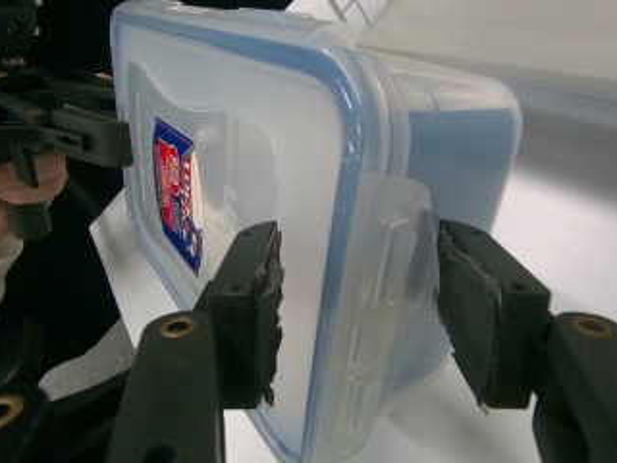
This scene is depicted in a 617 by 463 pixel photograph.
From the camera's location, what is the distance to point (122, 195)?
16.84 inches

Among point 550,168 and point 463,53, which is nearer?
point 550,168

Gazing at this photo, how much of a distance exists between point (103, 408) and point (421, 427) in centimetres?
13.4

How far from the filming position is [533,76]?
7.96 inches

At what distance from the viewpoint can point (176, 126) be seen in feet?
0.64

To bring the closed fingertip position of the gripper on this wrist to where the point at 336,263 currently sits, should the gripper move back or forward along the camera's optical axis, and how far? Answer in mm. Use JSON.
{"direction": "back", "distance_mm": 22}

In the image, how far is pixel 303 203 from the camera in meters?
0.10

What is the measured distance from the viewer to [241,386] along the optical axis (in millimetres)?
73

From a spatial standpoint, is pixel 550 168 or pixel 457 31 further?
pixel 457 31

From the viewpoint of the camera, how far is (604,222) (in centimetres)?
16.0

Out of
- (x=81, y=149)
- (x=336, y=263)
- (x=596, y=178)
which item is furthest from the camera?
(x=81, y=149)

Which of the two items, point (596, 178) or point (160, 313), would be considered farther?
point (160, 313)

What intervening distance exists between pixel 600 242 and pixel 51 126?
25.8cm

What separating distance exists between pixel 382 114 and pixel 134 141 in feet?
0.63

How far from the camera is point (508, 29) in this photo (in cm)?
22.3

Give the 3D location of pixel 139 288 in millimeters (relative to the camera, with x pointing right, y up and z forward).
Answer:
(-128, -43, 324)

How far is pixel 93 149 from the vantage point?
214mm

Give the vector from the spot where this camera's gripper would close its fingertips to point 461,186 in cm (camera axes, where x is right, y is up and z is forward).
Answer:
(3.0, 1.9, 0.3)

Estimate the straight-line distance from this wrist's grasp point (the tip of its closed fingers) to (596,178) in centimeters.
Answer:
12.6

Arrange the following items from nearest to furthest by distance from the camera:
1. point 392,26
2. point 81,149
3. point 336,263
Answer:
point 336,263 → point 81,149 → point 392,26

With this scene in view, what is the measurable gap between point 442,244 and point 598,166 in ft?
0.39

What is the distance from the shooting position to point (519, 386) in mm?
75

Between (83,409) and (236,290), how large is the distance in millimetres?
28

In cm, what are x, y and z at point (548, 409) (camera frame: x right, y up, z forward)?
(4.0, -3.0, 6.8)

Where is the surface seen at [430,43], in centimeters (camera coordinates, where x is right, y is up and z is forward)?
(7.6, 11.6, 25.5)

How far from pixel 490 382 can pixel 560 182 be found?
0.14 meters

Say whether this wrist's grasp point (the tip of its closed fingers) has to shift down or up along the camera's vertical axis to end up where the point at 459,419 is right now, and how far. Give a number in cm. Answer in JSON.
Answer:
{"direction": "down", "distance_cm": 6.5}
